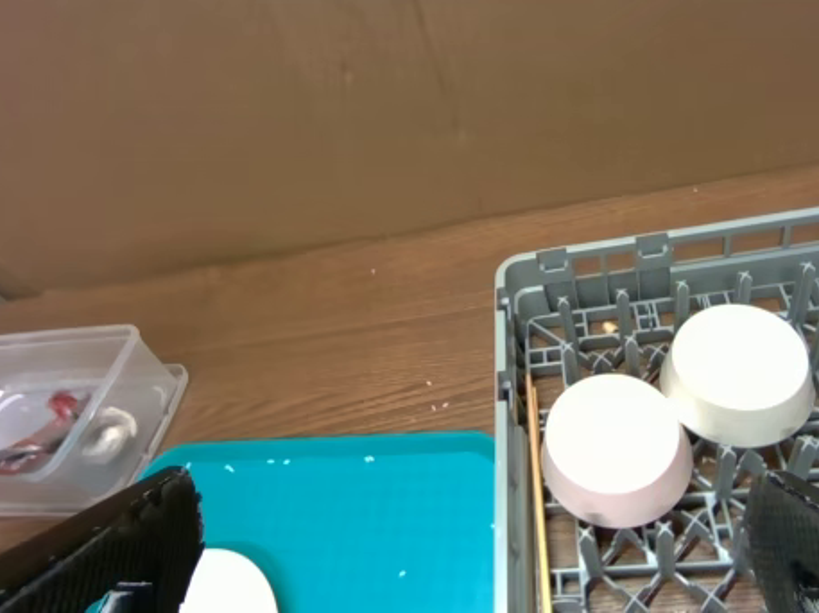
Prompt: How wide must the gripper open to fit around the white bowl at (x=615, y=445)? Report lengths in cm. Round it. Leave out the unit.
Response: 11

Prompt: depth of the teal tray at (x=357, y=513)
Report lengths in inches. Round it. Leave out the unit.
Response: 21

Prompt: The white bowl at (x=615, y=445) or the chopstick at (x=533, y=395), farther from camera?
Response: chopstick

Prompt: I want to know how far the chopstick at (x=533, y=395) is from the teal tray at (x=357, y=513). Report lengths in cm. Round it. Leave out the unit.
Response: 20

